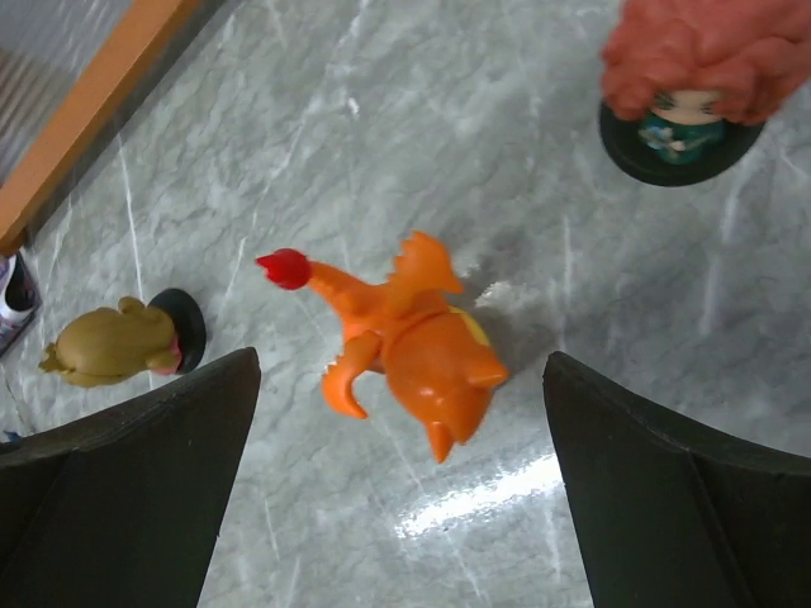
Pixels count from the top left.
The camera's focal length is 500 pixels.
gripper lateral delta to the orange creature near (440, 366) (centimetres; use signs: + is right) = +1.3
